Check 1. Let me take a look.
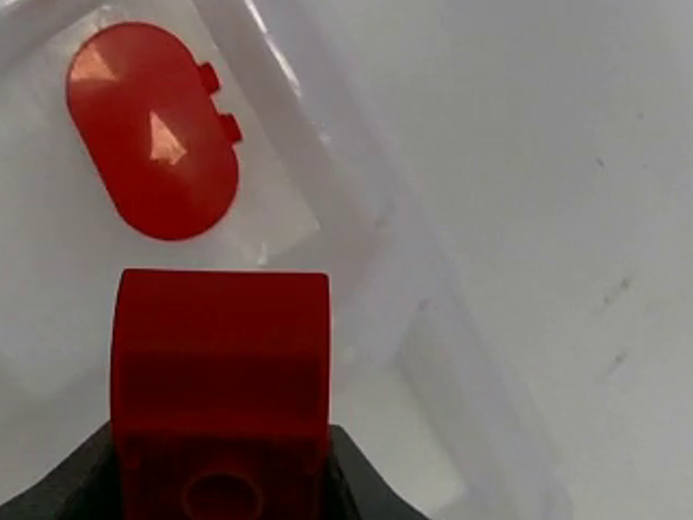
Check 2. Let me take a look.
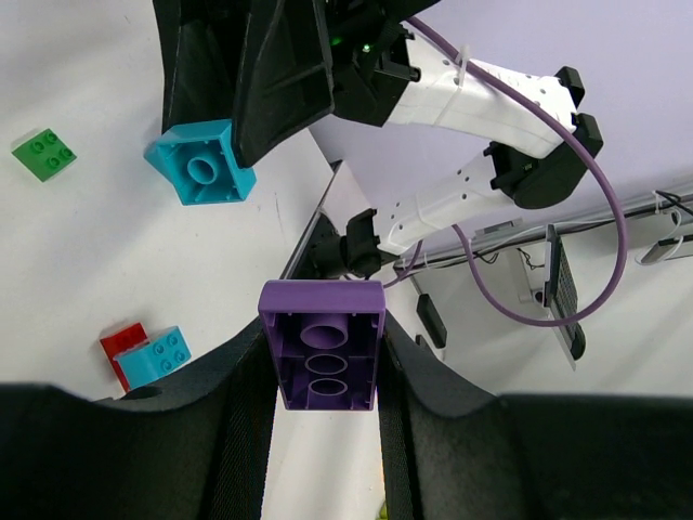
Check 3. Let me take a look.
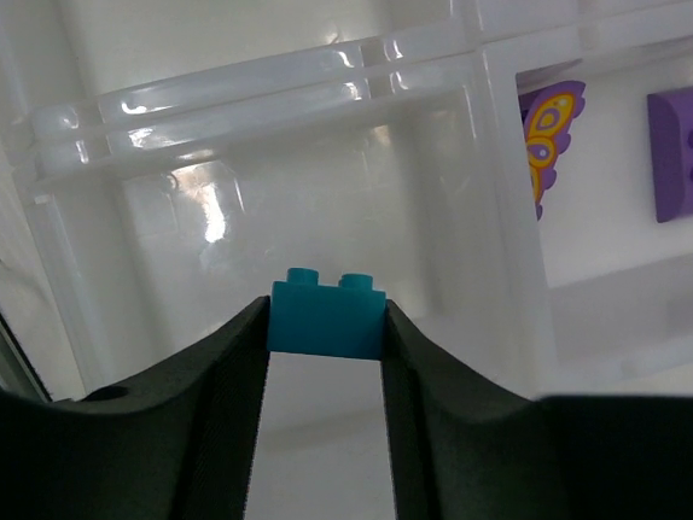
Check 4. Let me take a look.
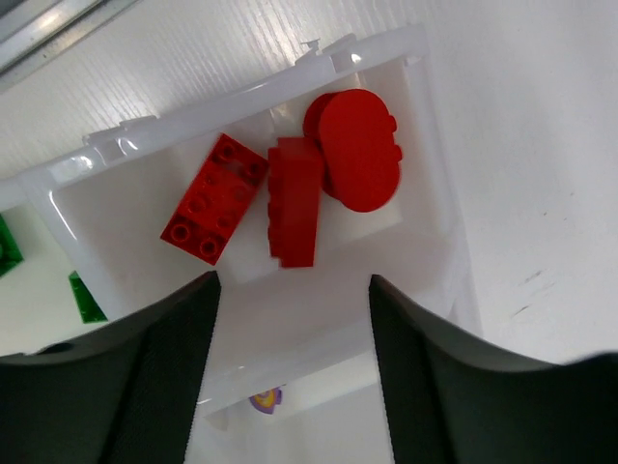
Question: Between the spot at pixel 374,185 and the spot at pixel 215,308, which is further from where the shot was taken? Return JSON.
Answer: {"answer": "spot at pixel 374,185"}

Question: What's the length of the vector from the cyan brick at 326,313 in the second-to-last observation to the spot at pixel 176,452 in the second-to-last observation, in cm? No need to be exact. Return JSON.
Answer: {"answer_cm": 7}

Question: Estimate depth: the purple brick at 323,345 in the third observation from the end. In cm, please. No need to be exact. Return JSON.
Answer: {"answer_cm": 12}

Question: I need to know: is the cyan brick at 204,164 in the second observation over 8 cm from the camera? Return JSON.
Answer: {"answer": true}

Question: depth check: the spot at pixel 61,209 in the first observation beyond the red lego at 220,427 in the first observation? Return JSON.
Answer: {"answer": true}

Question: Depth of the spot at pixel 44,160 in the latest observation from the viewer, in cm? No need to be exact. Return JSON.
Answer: {"answer_cm": 21}

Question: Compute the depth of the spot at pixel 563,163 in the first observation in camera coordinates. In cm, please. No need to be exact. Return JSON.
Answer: {"answer_cm": 31}

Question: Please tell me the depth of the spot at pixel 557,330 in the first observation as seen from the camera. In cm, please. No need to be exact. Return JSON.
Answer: {"answer_cm": 32}

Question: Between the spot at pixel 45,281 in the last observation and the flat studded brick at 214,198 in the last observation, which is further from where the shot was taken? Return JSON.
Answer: {"answer": "spot at pixel 45,281 in the last observation"}

